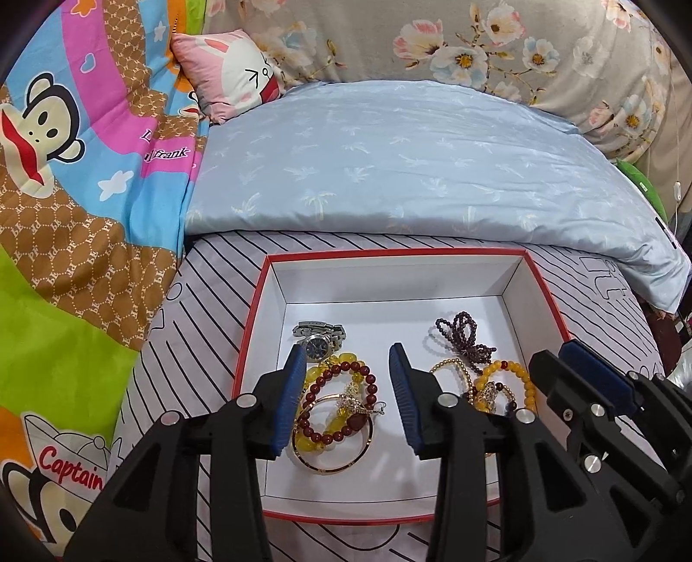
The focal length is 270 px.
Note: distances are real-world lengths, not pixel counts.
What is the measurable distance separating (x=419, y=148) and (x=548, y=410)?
1.360 feet

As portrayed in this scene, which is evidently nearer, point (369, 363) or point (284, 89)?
point (369, 363)

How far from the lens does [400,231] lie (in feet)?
0.965

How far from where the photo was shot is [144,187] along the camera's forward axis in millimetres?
308

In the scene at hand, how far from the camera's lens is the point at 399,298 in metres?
0.245

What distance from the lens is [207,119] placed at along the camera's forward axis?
555 mm

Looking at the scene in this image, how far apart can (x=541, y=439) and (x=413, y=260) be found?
171 mm

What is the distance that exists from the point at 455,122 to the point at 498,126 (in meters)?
0.155

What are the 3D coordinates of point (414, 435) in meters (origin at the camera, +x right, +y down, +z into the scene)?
(0.021, 0.047, 0.070)

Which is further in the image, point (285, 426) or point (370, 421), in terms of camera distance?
point (370, 421)

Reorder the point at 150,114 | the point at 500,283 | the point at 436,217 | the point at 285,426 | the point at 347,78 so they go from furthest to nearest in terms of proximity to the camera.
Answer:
the point at 347,78 → the point at 150,114 → the point at 436,217 → the point at 500,283 → the point at 285,426

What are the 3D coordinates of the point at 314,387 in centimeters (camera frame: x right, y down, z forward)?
(-2.5, 8.3, 19.2)

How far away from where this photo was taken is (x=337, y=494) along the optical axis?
0.141m

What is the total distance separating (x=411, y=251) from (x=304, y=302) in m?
0.110

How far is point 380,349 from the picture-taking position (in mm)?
217

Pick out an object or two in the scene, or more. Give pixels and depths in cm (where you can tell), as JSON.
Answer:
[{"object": "small pink cushion", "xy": [234, 74], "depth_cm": 54.1}, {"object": "red bead bracelet", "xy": [342, 402]}, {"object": "red-rimmed box", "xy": [255, 329], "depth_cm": 17.6}, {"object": "gold bangle", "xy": [333, 471]}, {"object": "bright cartoon quilt", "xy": [87, 195]}, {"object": "pale blue pillow", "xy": [389, 164], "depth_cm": 35.7}]

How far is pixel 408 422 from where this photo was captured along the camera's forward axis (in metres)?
0.080

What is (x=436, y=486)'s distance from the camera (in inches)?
5.49
